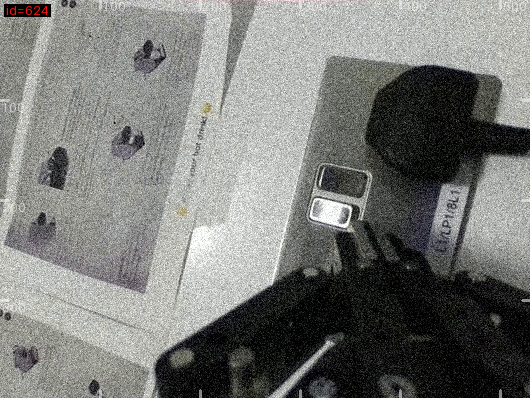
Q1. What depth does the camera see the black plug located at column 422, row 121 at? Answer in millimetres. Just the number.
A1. 163

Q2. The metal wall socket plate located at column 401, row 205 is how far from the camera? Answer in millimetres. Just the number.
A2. 190

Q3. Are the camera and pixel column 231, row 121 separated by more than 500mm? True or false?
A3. False

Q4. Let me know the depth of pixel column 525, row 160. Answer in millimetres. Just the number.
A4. 173

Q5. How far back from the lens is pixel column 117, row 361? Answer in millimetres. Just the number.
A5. 239

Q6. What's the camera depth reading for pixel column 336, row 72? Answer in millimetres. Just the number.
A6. 204

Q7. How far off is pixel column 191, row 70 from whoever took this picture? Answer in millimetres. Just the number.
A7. 231

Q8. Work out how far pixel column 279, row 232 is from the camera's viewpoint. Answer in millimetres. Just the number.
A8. 210

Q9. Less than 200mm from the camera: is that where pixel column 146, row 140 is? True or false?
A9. False

